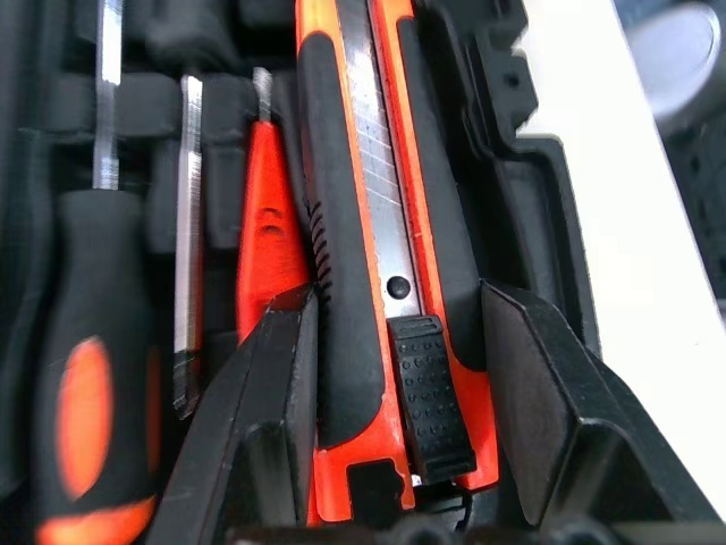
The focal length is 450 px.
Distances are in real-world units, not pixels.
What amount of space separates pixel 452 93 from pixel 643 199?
0.242ft

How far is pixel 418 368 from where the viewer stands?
0.10 meters

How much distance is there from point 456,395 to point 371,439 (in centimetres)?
2.0

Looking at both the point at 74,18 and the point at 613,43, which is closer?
the point at 74,18

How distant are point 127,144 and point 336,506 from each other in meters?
0.10

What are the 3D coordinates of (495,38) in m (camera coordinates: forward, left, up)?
(0.129, -0.038, 0.069)

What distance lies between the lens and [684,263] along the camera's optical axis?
0.14 metres

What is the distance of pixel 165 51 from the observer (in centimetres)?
12.2

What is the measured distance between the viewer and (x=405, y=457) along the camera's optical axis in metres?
0.09

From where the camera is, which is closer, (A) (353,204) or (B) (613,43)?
(A) (353,204)

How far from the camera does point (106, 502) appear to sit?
88mm

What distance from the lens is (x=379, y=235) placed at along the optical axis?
112 mm

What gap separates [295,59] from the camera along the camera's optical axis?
0.14 meters

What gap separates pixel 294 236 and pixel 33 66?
0.264 feet

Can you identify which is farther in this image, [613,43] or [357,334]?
[613,43]

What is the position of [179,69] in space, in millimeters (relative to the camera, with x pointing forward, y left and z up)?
(124, 52, 57)

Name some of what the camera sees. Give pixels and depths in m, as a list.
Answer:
- screwdriver (103,376): 0.093 m
- knife (380,261): 0.109 m

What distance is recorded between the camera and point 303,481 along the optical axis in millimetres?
71
